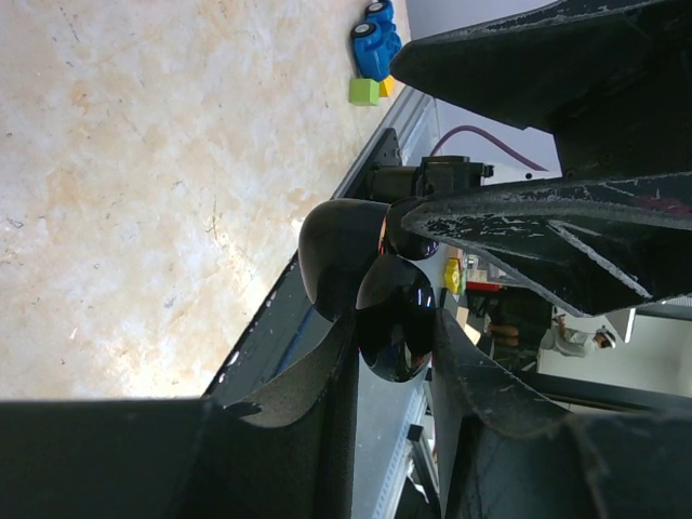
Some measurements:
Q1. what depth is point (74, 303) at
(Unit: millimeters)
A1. roughly 264 mm

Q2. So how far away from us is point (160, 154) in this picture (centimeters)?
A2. roughly 30.3 cm

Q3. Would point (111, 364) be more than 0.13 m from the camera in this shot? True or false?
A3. true

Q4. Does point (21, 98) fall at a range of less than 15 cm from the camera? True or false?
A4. false

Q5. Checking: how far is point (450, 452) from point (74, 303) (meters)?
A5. roughly 0.238 m

